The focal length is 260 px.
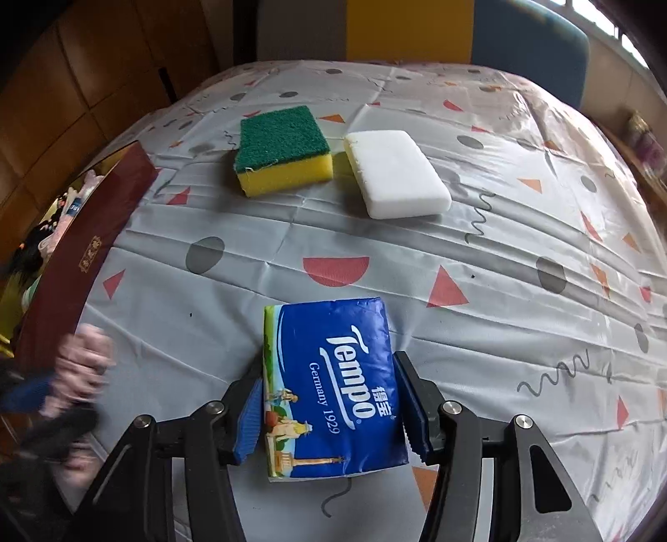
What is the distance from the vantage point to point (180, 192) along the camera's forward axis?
0.645 ft

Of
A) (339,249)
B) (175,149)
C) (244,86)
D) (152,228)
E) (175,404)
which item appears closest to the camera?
(175,404)

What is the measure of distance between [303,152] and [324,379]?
0.487ft

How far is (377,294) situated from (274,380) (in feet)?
0.235

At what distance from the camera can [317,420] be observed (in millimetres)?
85

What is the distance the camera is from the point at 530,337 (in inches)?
4.53

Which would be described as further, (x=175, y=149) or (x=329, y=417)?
(x=175, y=149)

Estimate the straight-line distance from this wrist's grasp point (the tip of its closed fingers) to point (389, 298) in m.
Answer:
0.045

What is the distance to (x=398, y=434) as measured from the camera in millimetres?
82

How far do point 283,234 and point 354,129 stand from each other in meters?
0.156

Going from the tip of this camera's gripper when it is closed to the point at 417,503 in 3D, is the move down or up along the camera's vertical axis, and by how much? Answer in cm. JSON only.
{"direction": "down", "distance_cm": 6.1}

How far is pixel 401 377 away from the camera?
9.5cm

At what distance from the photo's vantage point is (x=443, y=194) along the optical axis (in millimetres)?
146

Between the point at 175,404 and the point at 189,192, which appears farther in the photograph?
the point at 189,192

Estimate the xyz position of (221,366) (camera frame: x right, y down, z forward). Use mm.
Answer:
(-58, 39, 122)

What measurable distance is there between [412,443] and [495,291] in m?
0.104

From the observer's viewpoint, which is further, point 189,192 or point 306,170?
point 189,192

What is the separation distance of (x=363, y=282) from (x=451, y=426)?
0.295 ft

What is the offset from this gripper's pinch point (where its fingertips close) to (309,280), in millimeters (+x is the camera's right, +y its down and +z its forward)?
(-14, -43, 15)

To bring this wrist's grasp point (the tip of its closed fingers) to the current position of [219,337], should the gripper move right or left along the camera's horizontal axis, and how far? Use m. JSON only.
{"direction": "left", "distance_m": 0.062}

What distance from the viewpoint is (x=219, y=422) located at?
2.79 inches

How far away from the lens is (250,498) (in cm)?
8.8

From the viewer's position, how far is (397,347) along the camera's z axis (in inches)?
4.82

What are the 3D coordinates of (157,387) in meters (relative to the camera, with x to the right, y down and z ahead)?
(-0.100, 0.055, 0.114)

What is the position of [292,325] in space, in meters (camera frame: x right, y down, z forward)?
(-0.016, 0.014, 0.103)

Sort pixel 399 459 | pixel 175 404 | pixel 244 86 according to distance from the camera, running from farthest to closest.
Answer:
pixel 244 86
pixel 175 404
pixel 399 459

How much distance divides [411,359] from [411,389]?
33mm
